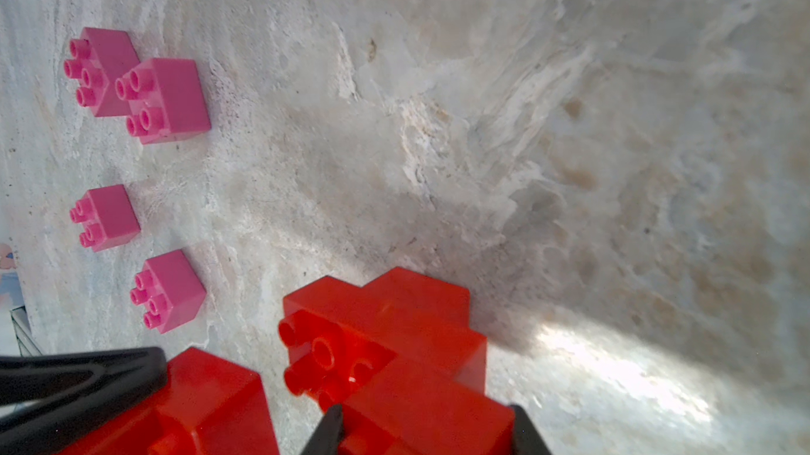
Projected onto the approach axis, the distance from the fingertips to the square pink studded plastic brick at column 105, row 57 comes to 15 centimetres.
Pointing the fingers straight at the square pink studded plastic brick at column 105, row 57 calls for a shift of 17 centimetres left and 6 centimetres up.
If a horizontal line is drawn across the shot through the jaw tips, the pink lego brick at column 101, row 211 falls above it.
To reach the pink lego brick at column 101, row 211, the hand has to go left.
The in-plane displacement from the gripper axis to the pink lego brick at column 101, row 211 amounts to 21 centimetres left and 3 centimetres down.
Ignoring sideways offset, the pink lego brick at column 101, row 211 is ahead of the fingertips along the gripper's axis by 15 centimetres.
